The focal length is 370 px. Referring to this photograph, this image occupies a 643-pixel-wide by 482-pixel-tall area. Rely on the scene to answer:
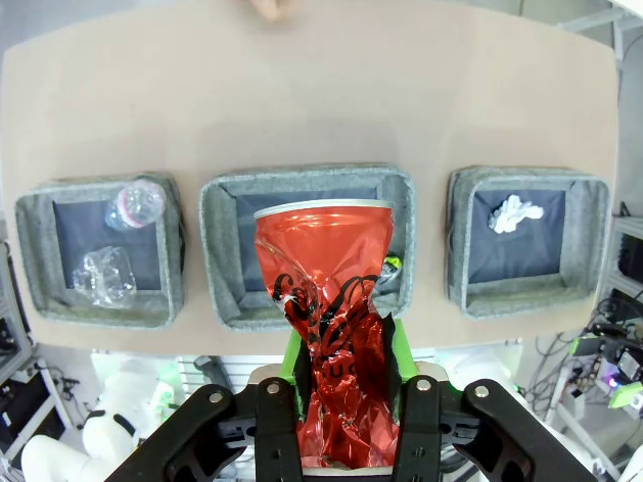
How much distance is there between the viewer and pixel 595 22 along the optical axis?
74.1cm

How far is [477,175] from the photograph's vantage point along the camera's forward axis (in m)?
0.500

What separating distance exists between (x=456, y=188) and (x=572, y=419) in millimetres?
1977

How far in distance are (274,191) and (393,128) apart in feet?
0.660

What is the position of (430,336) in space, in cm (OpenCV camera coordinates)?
(19.4, 17.0, 62.7)

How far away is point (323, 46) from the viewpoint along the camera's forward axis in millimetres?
498

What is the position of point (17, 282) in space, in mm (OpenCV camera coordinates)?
(-619, 81, 572)

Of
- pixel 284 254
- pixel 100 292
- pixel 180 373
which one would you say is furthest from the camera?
pixel 180 373

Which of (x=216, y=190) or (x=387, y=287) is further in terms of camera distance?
(x=387, y=287)

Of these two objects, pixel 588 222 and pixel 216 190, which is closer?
pixel 216 190

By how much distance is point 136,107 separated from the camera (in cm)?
50.5

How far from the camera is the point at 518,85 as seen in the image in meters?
0.521

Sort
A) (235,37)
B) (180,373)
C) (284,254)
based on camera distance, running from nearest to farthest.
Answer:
(284,254) < (235,37) < (180,373)

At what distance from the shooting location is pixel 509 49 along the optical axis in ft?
1.656

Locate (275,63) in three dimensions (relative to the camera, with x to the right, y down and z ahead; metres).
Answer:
(-0.068, -0.261, 0.502)

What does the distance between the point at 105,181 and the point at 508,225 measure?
0.627m

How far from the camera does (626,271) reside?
1.407 meters

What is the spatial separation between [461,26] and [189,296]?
627 mm

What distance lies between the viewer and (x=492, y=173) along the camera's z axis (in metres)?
0.502

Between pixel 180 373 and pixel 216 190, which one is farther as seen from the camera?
pixel 180 373

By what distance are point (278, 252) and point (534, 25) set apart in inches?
25.51

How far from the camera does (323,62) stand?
505 millimetres

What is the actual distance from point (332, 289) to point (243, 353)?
1.761 feet
